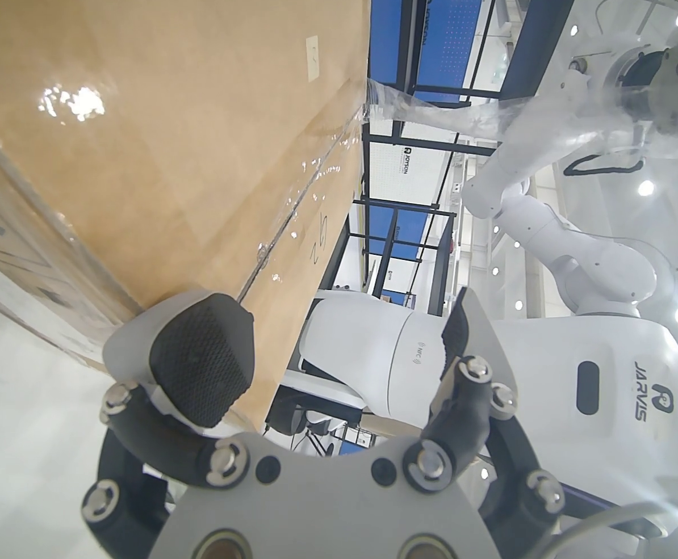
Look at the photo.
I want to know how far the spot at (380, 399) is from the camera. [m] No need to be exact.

About 0.49 metres.

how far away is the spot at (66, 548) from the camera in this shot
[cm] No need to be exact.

About 20 centimetres.

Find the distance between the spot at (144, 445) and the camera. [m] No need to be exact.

About 0.06 metres.

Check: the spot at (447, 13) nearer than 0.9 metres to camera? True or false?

False.

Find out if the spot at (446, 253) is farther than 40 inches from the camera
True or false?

True.

